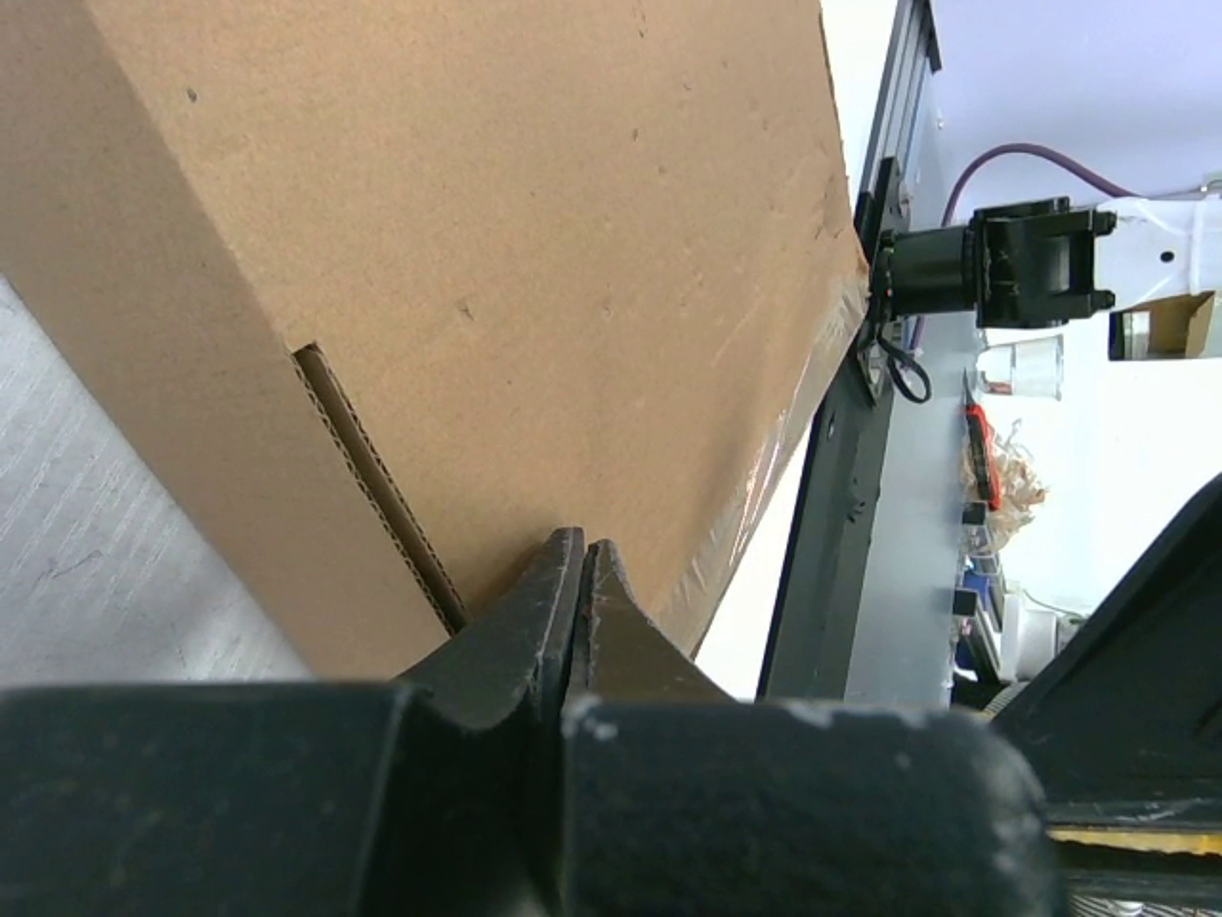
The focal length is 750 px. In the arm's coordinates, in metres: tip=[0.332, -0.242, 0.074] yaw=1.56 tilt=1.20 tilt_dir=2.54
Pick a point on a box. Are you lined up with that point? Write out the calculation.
Box: pixel (430, 285)
Going straight down, the gripper lands at: (547, 550)
Gap right in the image: about -0.031 m
Gap up in the image: about 0.049 m
Image right, in the arm's axes = (cos(yaw), sin(yaw)) = (cos(1.56), sin(1.56)) = (0.011, 1.000)
Image up, in the arm's axes = (-sin(yaw), cos(yaw)) = (-1.000, 0.011)
Move = gap right * image right + gap up * image up = -0.031 * (0.011, 1.000) + 0.049 * (-1.000, 0.011) = (-0.049, -0.030) m
Goal = tip + move = (0.332, -0.242) + (-0.049, -0.030) = (0.283, -0.272) m
Length of the move = sqrt((-0.049)^2 + (-0.030)^2) = 0.057 m
Lined up (within 0.02 m)? 0.057 >= 0.02, so no
